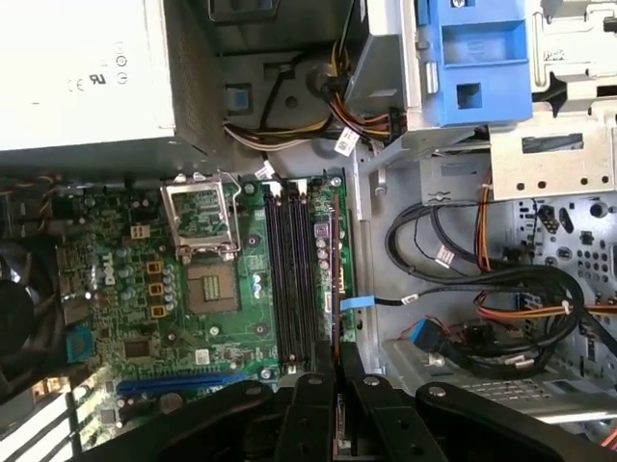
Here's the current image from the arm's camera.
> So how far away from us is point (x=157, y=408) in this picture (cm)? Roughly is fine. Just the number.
32
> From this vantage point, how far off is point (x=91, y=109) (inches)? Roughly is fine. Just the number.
7
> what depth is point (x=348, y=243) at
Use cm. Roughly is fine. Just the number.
32
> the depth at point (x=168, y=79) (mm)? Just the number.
170
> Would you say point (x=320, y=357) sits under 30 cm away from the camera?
Yes
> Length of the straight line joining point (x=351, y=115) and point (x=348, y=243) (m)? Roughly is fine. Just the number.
0.10
